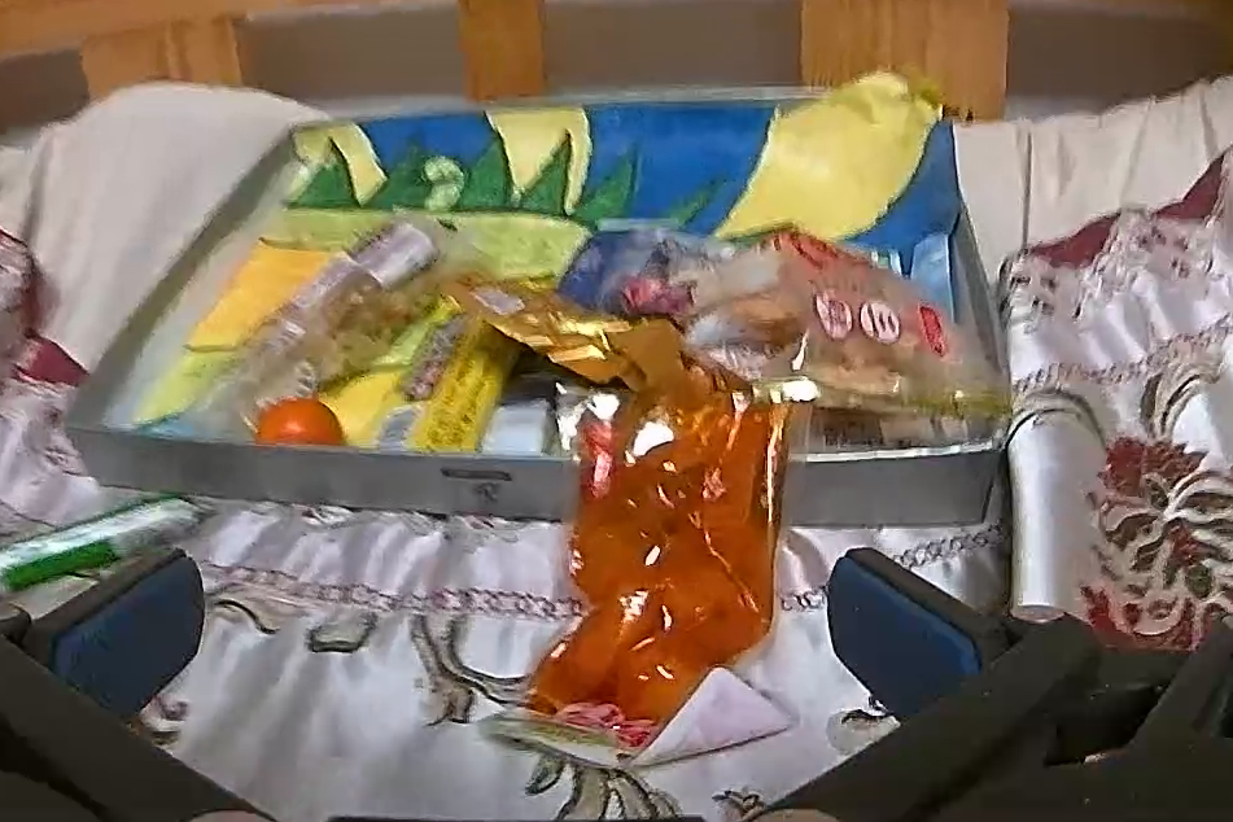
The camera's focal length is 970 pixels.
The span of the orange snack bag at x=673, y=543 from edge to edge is 5.9 centimeters.
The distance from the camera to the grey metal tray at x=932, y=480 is 27.0 centimeters.
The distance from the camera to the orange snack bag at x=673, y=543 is 26.2 centimeters.
